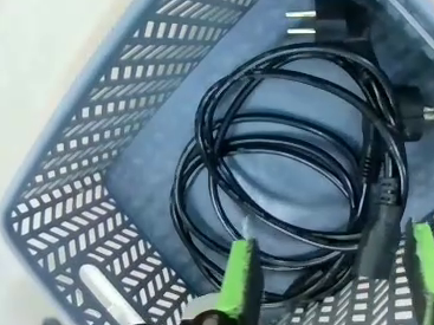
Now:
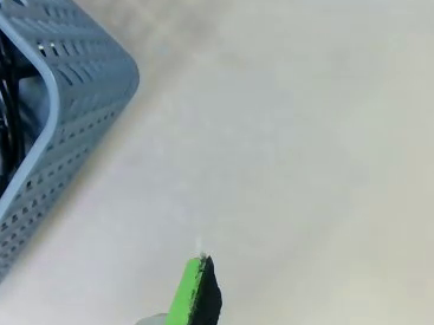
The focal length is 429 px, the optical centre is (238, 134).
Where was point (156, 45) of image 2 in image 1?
out of view
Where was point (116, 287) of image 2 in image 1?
out of view
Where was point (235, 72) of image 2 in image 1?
out of view
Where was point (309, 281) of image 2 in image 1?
out of view
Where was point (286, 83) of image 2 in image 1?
out of view
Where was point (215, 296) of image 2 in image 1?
on the gripper
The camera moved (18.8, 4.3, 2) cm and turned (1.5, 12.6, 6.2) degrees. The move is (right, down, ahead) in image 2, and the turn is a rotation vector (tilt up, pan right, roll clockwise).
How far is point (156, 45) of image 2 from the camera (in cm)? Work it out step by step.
Match in image 1: out of view, so can't triangulate
Depth ≈ 27.9 cm
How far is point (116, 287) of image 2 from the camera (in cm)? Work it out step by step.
Match in image 1: out of view, so can't triangulate
Depth ≈ 32.5 cm
